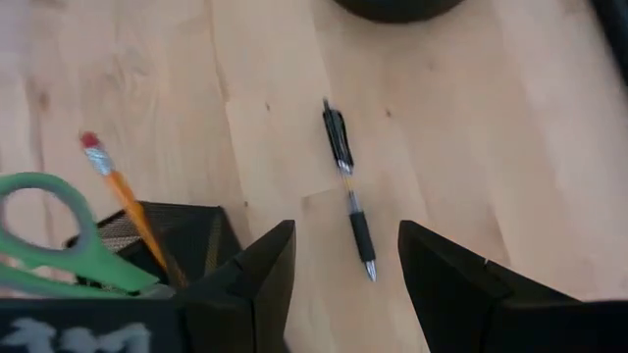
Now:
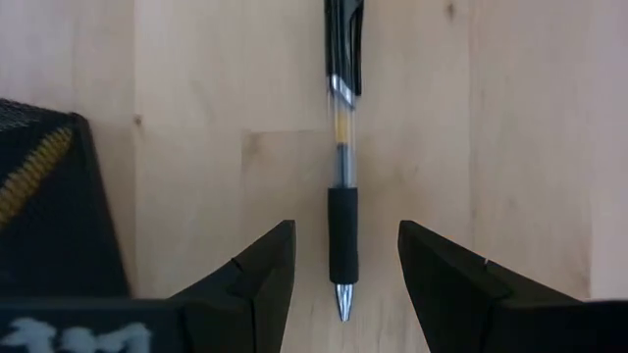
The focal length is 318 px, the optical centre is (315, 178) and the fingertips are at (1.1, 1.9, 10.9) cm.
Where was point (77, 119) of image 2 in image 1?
[220, 209]
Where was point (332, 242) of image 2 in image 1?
[357, 242]
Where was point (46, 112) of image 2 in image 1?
[202, 207]
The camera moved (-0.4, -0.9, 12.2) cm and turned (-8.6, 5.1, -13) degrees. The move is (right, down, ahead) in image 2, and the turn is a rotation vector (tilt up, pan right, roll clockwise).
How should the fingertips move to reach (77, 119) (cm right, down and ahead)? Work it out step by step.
In image 1: (220, 209)
Lens distortion: small
Without the rotation = (220, 209) rotated by (8.6, -5.1, 13) degrees = (189, 136)
Shift in x = 189 - 77 = 112 px
Pixels from centre = 189 - 315 = -126 px
Depth = (focal length * move right - pixels from centre * move ahead) / shift = (318 * (-0.4) - (-126) * 12.2) / 112 = (-127.2 - (-1537.2)) / 112 = 1410 / 112 = 12.6 cm
Right of the camera ~ -9.6 cm
Down from the camera ~ -2.4 cm
Offset = (right, down, depth) - fingertips = (-9.6, -2.4, 12.6) - (1.1, 1.9, 10.9) = (-10.7, -4.3, 1.7) cm
Between the fingers? no
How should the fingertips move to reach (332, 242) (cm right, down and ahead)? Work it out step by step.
In image 1: (357, 242)
Lens distortion: small
Without the rotation = (357, 242) rotated by (8.6, -5.1, 13) degrees = (318, 198)
Shift in y = 198 - 242 = -44 px
Pixels from centre = 198 - 178 = 20 px
Depth = (focal length * move down - pixels from centre * move ahead) / shift = (318 * (-0.9) - 20 * 12.2) / (-44) = (-286.2 - 244) / (-44) = -530.2 / (-44) = 12.1 cm
Right of the camera = (x - centre x) * depth / focal length = (332 - 315) * 12.1 / 318 = 0.6 cm
Down from the camera = (y - centre y) * depth / focal length = (242 - 178) * 12.1 / 318 = 2.4 cm
Offset = (right, down, depth) - fingertips = (0.6, 2.4, 12.1) - (1.1, 1.9, 10.9) = (-0.5, 0.5, 1.2) cm
Between the fingers? maybe
